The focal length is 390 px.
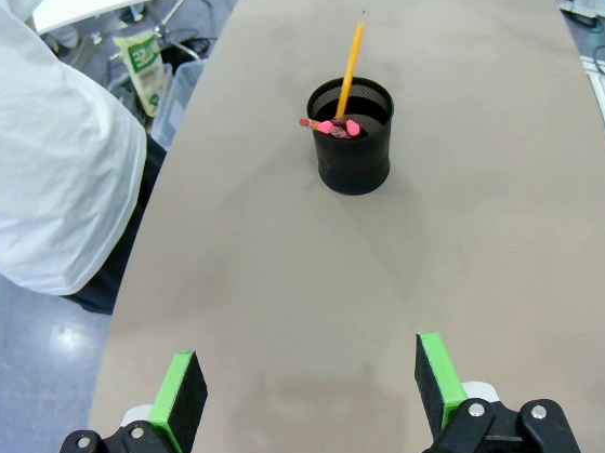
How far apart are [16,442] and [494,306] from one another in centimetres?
197.1

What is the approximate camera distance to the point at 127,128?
603mm

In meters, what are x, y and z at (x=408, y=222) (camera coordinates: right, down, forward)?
(0.113, -0.005, 0.408)

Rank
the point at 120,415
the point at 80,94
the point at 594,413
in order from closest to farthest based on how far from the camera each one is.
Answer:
1. the point at 594,413
2. the point at 120,415
3. the point at 80,94

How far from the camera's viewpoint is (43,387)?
1.35 meters

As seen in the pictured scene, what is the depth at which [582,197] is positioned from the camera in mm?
387

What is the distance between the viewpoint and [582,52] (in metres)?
1.59

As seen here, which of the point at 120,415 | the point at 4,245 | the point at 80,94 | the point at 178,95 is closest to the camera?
the point at 120,415

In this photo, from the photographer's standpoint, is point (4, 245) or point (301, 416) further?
point (4, 245)

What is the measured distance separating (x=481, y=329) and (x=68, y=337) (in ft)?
5.40

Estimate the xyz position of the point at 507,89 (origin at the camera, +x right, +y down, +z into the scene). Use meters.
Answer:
(0.280, -0.192, 0.469)

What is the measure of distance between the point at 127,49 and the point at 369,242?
4.954ft

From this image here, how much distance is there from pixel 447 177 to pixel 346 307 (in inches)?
7.36

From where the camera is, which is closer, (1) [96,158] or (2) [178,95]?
(1) [96,158]

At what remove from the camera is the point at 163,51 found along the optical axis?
180.1cm

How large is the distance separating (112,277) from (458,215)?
55.2cm

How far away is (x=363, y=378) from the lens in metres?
0.35

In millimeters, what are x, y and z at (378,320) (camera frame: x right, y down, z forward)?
(74, 91, 369)

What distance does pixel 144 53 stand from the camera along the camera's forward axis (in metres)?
1.51

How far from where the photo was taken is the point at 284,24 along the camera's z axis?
0.59m

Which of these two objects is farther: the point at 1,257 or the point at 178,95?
the point at 178,95

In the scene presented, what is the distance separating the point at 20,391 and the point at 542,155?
6.680 feet

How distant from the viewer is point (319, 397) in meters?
0.35
